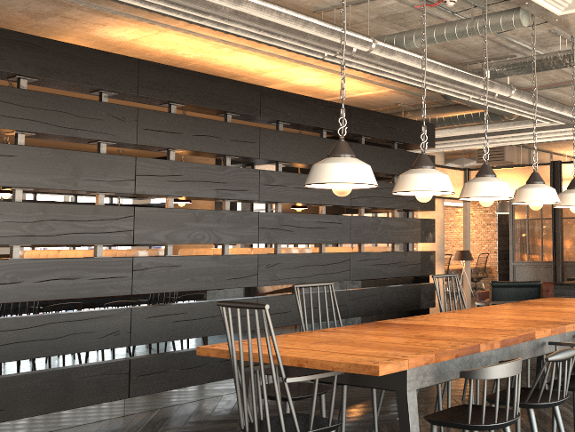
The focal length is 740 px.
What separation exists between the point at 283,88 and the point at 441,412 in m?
5.85

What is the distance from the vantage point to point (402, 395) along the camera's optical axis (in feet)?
10.4

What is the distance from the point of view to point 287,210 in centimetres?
1029

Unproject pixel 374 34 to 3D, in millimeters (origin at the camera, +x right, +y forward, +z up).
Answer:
(739, 6380, 1576)

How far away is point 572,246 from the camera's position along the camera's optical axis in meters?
13.2

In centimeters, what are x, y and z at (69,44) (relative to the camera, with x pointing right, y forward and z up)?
(-152, 584, 124)

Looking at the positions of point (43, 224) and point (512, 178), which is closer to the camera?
point (43, 224)

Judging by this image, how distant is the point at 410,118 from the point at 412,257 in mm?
1937

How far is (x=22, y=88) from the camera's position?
18.8 feet

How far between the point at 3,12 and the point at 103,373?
2903 millimetres

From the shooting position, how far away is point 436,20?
19.3ft

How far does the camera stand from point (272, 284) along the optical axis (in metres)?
7.07

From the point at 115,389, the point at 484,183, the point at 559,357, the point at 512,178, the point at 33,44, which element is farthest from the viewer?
the point at 512,178

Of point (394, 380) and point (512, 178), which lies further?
point (512, 178)

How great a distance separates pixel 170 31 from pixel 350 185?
11.8 feet

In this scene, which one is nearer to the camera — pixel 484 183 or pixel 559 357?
pixel 559 357

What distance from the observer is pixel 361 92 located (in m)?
8.83

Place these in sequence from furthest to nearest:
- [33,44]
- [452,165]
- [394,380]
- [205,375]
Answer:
[452,165] → [205,375] → [33,44] → [394,380]

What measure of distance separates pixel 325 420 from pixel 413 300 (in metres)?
5.13

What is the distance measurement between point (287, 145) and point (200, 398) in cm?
238

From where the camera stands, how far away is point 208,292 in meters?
6.67

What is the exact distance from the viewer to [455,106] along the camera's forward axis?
889 centimetres

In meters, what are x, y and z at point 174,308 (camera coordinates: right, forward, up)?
(-0.86, 6.37, -0.74)
